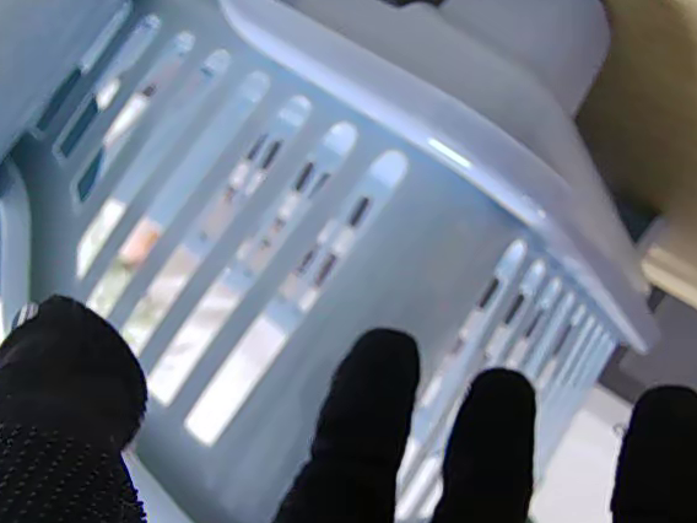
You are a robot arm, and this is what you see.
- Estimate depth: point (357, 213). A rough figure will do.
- About 20 cm
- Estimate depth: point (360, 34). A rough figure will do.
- About 21 cm
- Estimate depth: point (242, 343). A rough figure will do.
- About 20 cm
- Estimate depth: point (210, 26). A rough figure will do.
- About 25 cm
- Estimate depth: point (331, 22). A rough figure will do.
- About 22 cm
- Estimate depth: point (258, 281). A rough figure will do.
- About 20 cm
